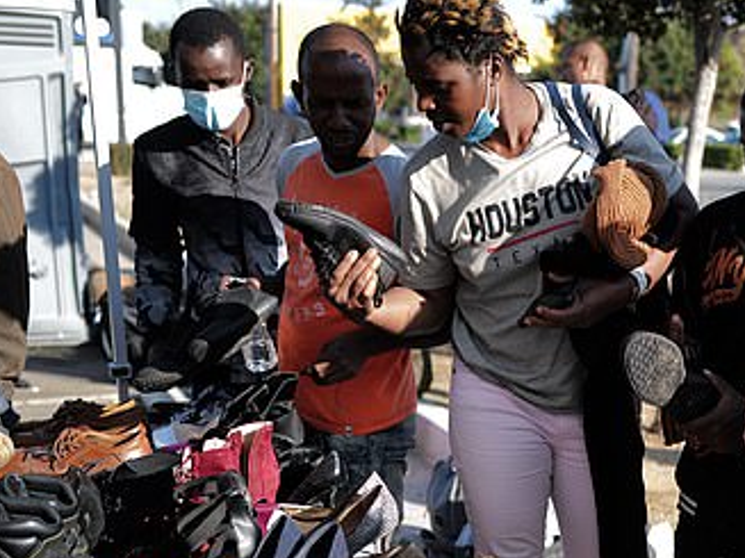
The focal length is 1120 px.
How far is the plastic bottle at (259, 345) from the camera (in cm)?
360.7
